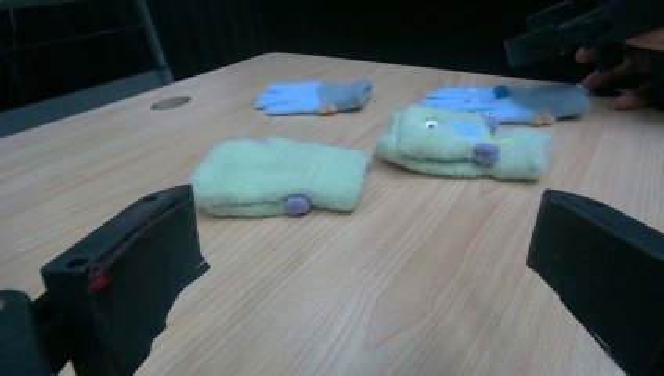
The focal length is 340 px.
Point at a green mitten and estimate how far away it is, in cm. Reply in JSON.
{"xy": [274, 176], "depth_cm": 21.4}
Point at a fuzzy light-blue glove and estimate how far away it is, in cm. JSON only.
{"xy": [310, 97], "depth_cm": 36.7}
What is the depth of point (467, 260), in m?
0.172
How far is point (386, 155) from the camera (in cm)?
24.3
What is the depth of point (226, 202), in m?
0.208
